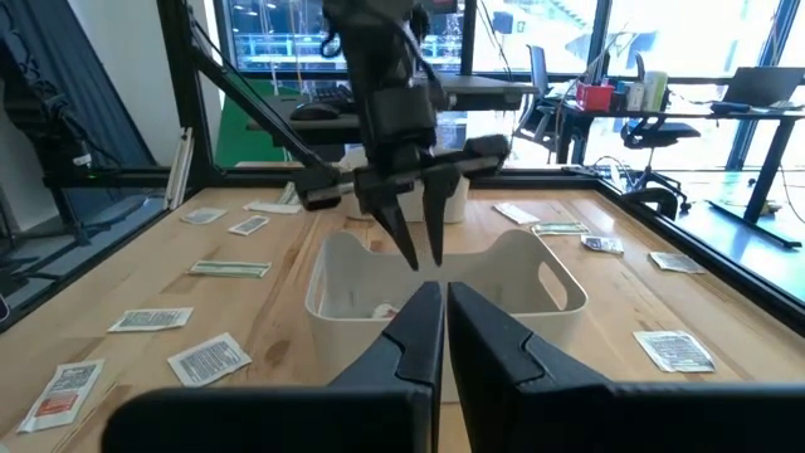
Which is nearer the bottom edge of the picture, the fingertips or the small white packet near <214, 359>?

the small white packet near <214, 359>

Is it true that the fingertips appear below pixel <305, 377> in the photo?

no

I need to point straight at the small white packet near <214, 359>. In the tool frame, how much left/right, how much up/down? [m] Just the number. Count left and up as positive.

(+0.172, -0.162)

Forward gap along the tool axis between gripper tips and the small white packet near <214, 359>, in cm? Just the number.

17.8

